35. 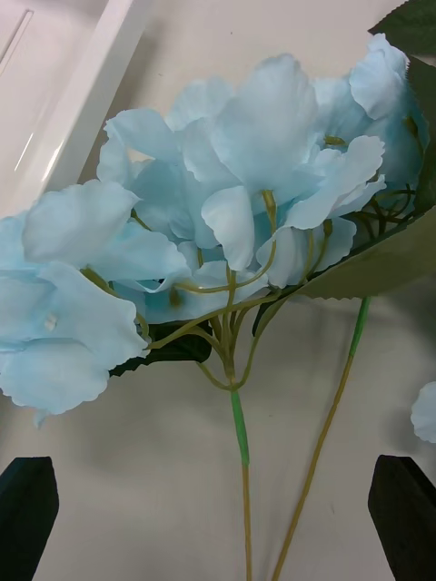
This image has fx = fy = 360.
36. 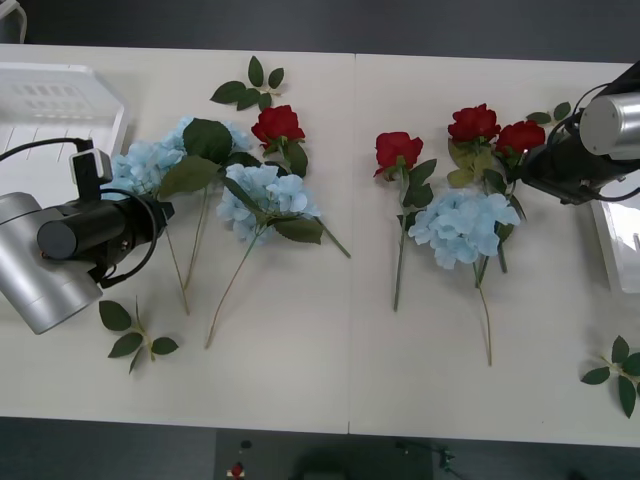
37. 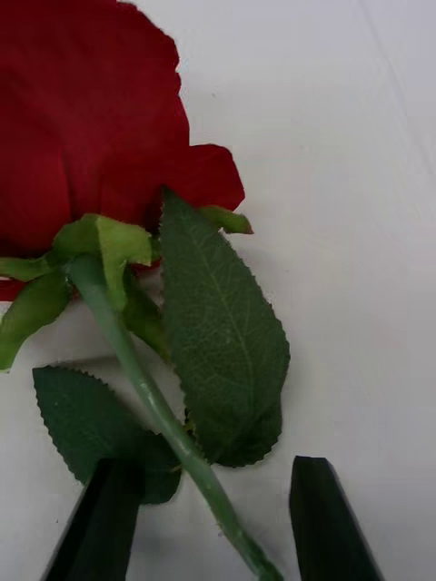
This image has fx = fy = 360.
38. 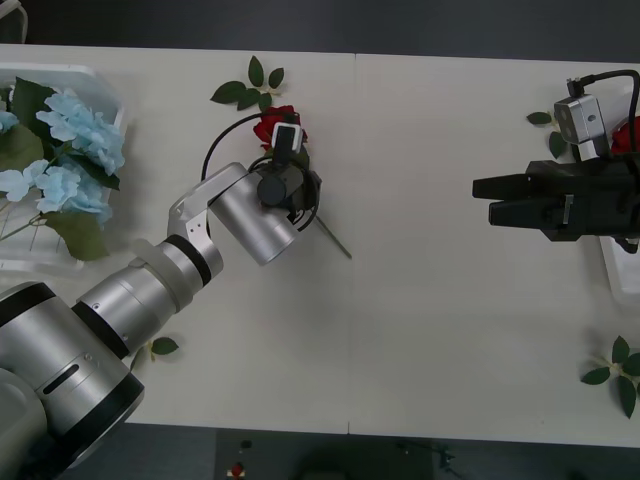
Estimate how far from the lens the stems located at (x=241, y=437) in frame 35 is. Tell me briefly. 19.6 centimetres, roughly.
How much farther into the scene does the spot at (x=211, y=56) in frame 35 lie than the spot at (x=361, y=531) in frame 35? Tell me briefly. 5.3 centimetres.
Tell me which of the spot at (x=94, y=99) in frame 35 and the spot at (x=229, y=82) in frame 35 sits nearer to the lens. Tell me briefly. Closer: the spot at (x=94, y=99) in frame 35
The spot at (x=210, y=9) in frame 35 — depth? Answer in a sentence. It's about 25.4 centimetres away.
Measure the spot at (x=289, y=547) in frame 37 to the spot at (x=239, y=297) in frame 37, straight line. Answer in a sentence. That's roughly 7.9 centimetres.
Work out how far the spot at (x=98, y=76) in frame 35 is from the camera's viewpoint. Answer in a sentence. I'd say 18.9 centimetres.
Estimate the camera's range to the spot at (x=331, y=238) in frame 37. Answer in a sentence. Its depth is about 13.8 centimetres.
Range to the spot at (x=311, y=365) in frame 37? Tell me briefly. Maybe 12.3 centimetres.
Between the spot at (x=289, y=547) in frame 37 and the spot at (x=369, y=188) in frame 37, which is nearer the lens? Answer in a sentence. That's the spot at (x=289, y=547) in frame 37.
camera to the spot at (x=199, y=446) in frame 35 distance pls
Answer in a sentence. It's roughly 19.3 centimetres from the lens.
